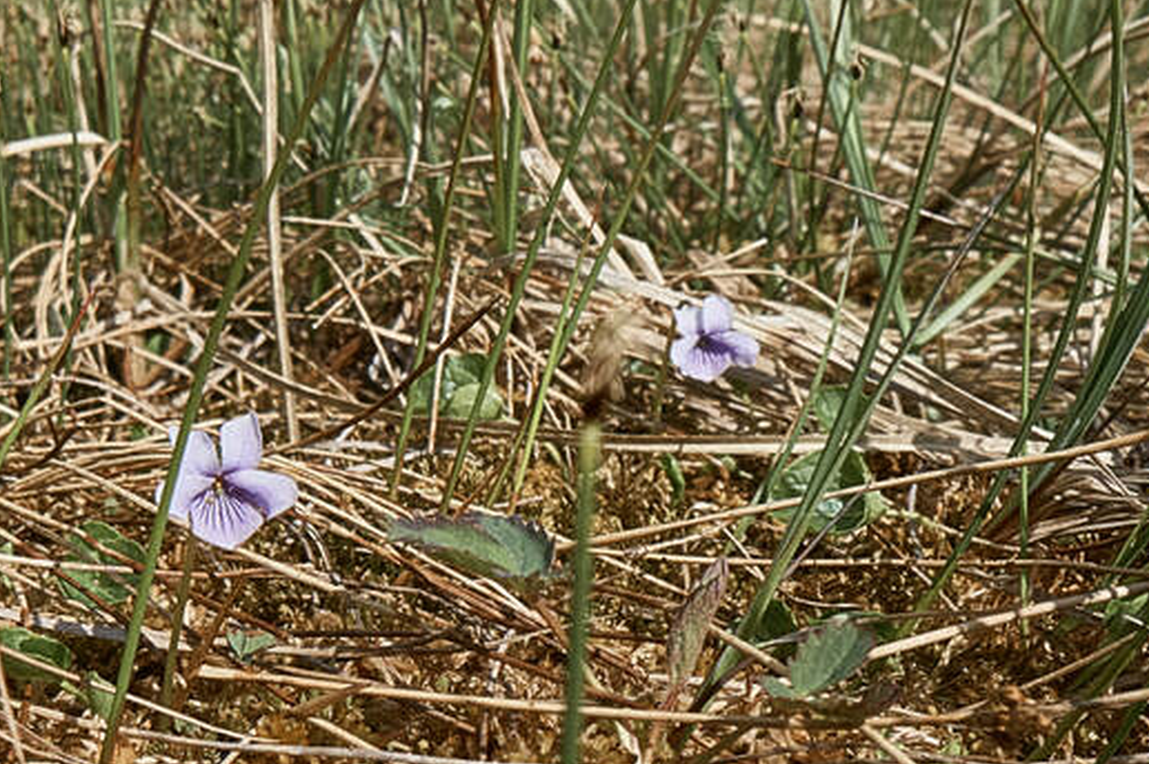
Looking at the picture, what's the actual width of the small violet flower at (227, 485) in cm? Just the number.
1.6
What's the distance from my viewpoint to the dry plant stem at (218, 323) in cm? Just the number.
22.3
Checking: how far is the dry plant stem at (218, 323) from the flower stem at (576, 640) in cm? Just the number.
6.4
Which is closer to the camera if you compare the thin stick at (270, 103) and the green leaf at (481, 543)?
green leaf
